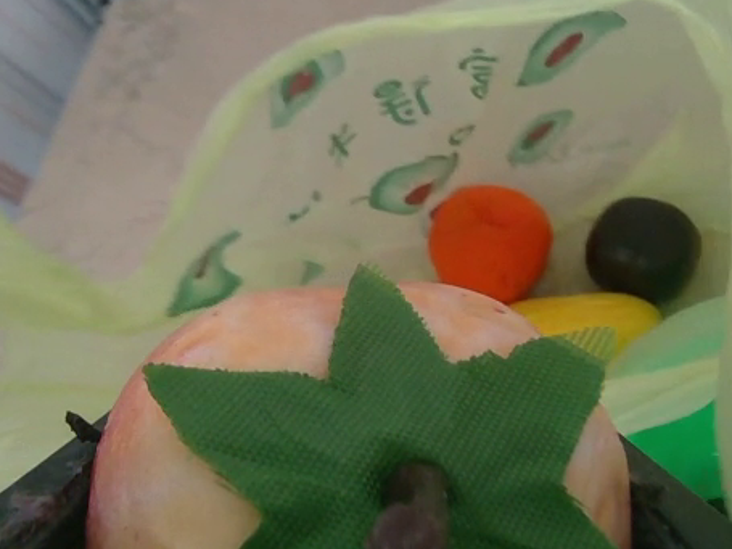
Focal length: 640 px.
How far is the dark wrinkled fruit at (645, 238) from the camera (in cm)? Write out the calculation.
Actual size ≈ 5.5 cm
Edges: (631, 293), (655, 200)
Apparent size = √((655 − 631)² + (293 − 200)²) = 96 px
Distance from the camera = focal length × actual size ÷ apparent size = 640 × 5.5 ÷ 96 = 36.7 cm
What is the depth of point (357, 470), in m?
0.058
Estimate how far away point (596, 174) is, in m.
0.417
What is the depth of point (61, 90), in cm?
74.8
